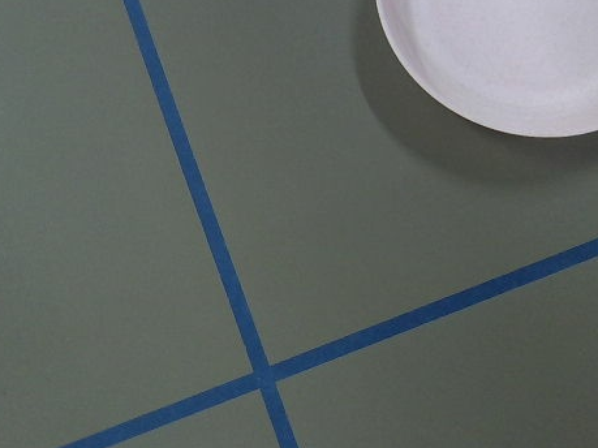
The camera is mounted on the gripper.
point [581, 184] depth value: 0.37 metres
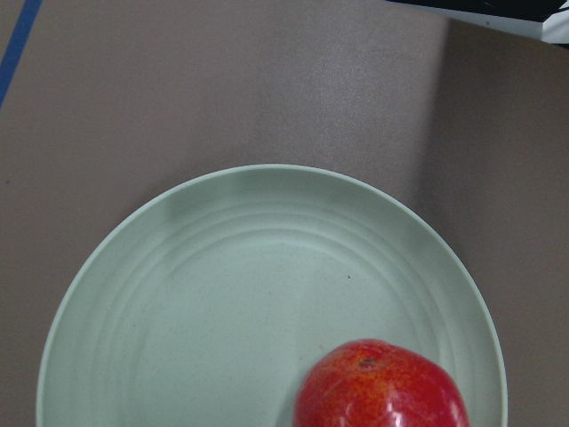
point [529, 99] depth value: 0.26 metres
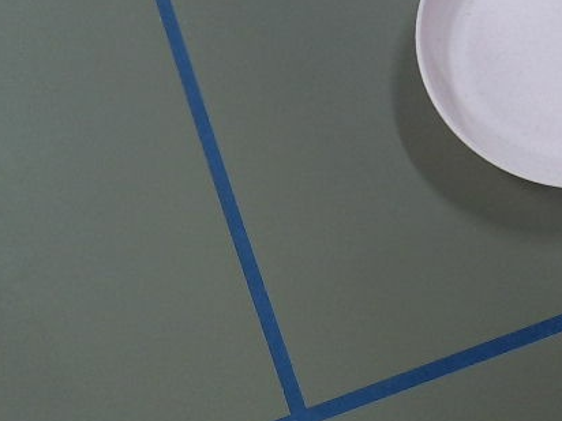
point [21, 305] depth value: 0.42 metres
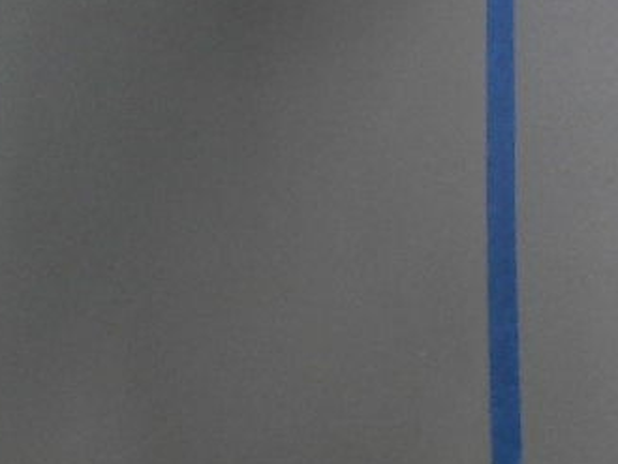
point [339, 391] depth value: 0.29 metres
